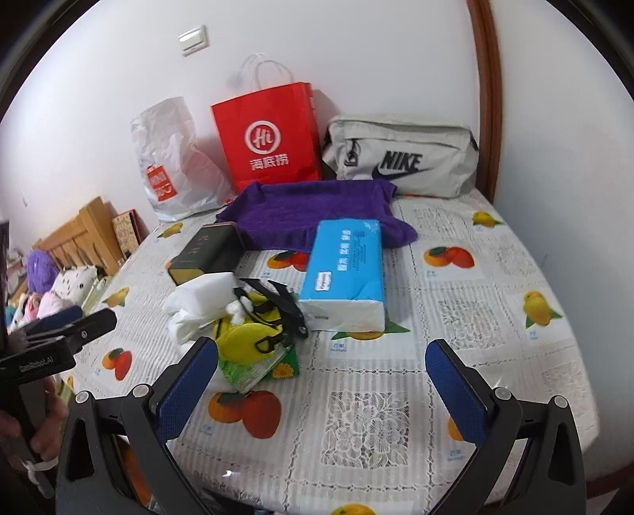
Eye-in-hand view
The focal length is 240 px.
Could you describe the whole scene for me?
A table with a fruit-patterned cloth stands against a white wall, holding a red paper bag, a white plastic bag, a grey Nike bag, a purple cloth, a blue and white pack, a dark box and a small pile of other items. Black gripper jaws with blue pads reach in from the bottom of the view. On the left there is a wooden bed frame with some soft toys, and part of a person's hand is visible.
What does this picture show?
It shows a gripper facing a table covered with a fruit-print cloth, where bags, a purple cloth, a blue and white pack and other household items are laid out.
What's the distance to the dark box at 210,254 from the camera position? No need to be exact. Reply in plain English.
About 331 millimetres.
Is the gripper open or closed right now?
The gripper is open.
Is distance camera to the grey Nike pouch at 400,159 smaller than 200 millimetres? True or false?
false
